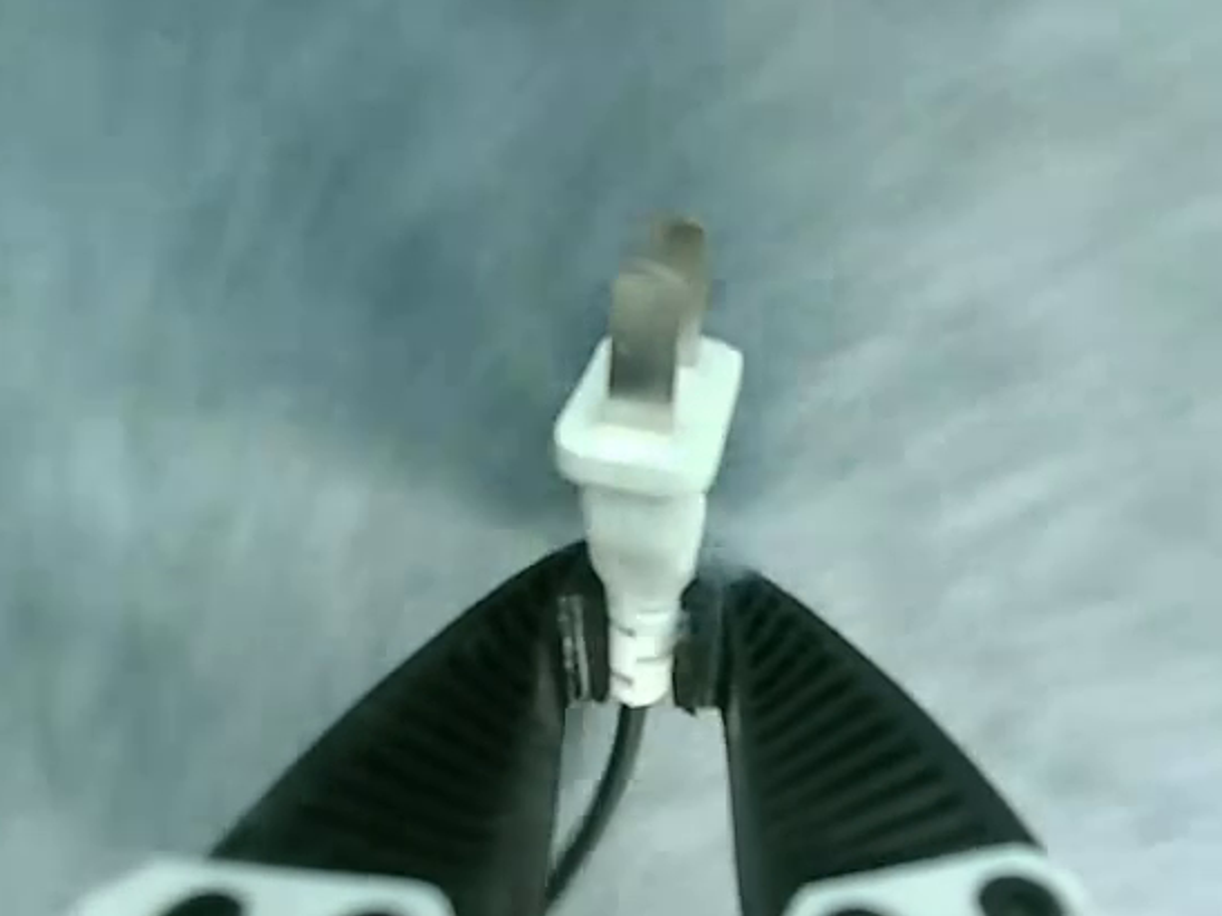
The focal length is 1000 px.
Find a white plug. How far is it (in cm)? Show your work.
Position in the image: (642, 425)
Endpoints: (555, 439), (716, 476)
Apparent size = √((716 − 555)² + (476 − 439)²) = 165 px
Physical size ≈ 1.5 cm
Depth = focal length × physical size ÷ apparent size = 1000 × 1.5 ÷ 165 = 9.1 cm
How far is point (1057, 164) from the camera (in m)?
0.108
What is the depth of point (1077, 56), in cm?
10.4
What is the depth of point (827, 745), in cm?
9.5
